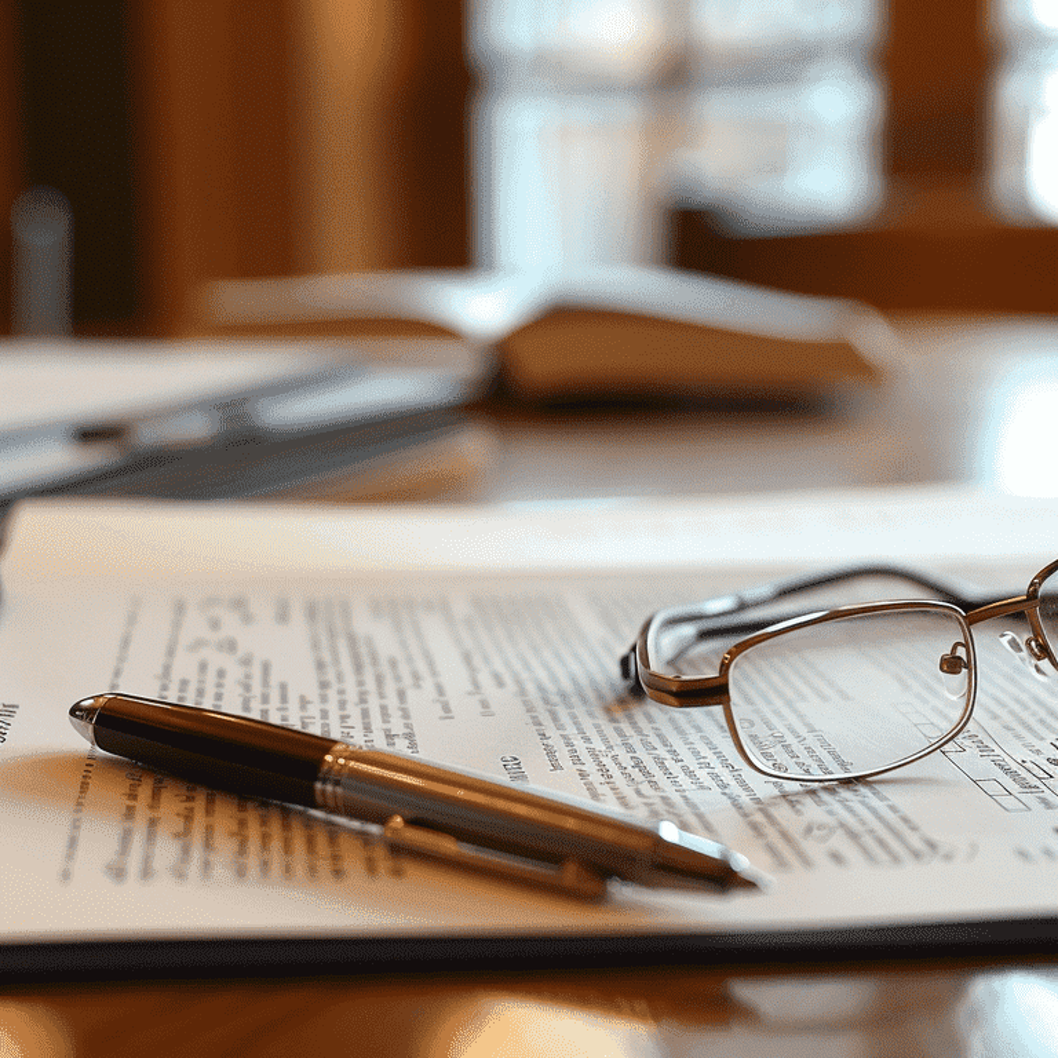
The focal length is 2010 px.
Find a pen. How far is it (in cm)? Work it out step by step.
Location: (412, 803)
Edges: (70, 710), (759, 886)
Size in pixels = √((759 - 70)² + (886 - 710)²) = 711 px
Actual size ≈ 13.1 cm
Distance = focal length · actual size / size in pixels = 2010 · 13.1 / 711 = 37.0 cm
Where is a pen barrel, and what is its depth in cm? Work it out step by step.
Location: (480, 812)
Edges: (323, 773), (650, 853)
Size in pixels = √((650 - 323)² + (853 - 773)²) = 337 px
Actual size ≈ 6.1 cm
Distance = focal length · actual size / size in pixels = 2010 · 6.1 / 337 = 36.4 cm
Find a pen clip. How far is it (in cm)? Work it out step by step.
Location: (493, 863)
Edges: (383, 830), (604, 890)
Size in pixels = √((604 - 383)² + (890 - 830)²) = 229 px
Actual size ≈ 4.1 cm
Distance = focal length · actual size / size in pixels = 2010 · 4.1 / 229 = 36.0 cm
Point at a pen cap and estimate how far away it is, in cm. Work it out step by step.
Location: (210, 747)
Edges: (72, 711), (317, 772)
Size in pixels = √((317 - 72)² + (772 - 711)²) = 252 px
Actual size ≈ 5.0 cm
Distance = focal length · actual size / size in pixels = 2010 · 5.0 / 252 = 39.9 cm
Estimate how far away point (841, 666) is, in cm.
46.7
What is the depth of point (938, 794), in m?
0.40
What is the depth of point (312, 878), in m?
0.36
